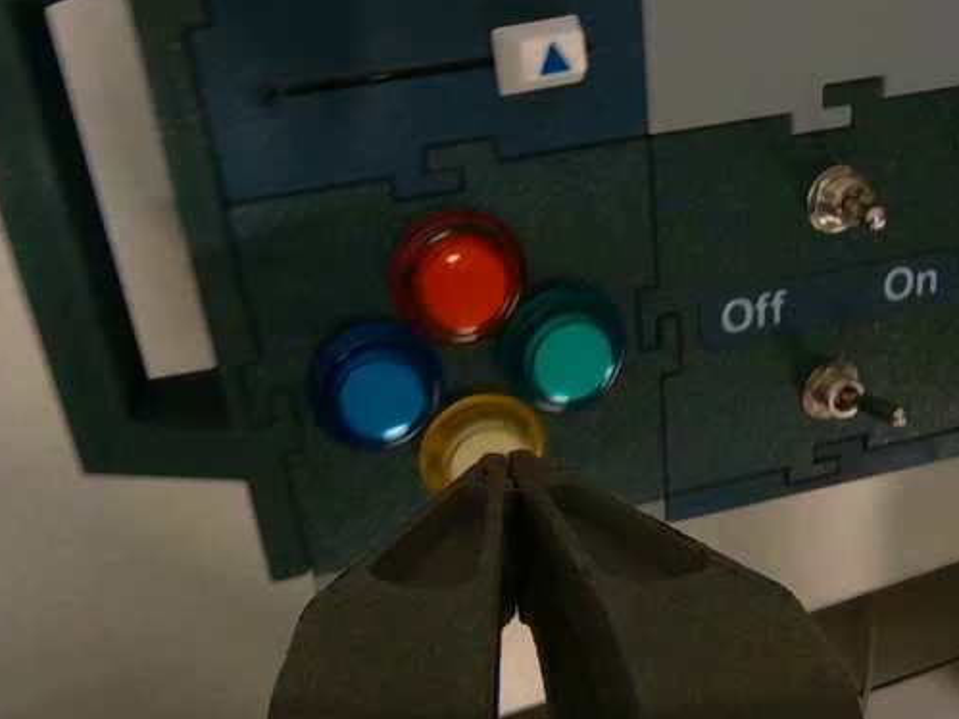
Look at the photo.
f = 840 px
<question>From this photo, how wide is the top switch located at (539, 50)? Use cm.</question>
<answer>1.9cm, roughly.</answer>
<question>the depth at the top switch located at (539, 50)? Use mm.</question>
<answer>The camera is 171mm from the top switch located at (539, 50).</answer>
